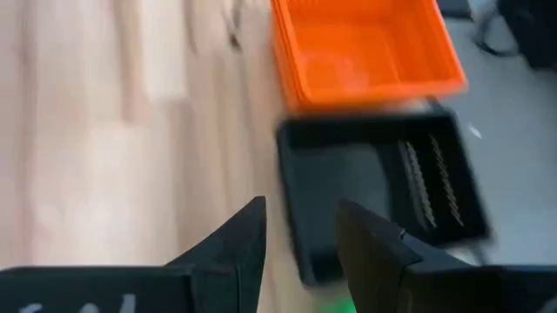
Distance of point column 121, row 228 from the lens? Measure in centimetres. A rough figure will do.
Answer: I'd estimate 25 cm.
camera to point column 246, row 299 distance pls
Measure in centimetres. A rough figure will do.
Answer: About 7 cm from the camera.
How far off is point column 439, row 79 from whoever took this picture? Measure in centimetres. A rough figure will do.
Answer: Close to 26 cm.
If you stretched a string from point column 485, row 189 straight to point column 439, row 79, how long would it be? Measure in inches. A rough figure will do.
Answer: Around 60 in, point to point.
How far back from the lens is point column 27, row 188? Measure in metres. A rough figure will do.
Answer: About 0.24 m.
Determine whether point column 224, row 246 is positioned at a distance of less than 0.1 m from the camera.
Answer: Yes
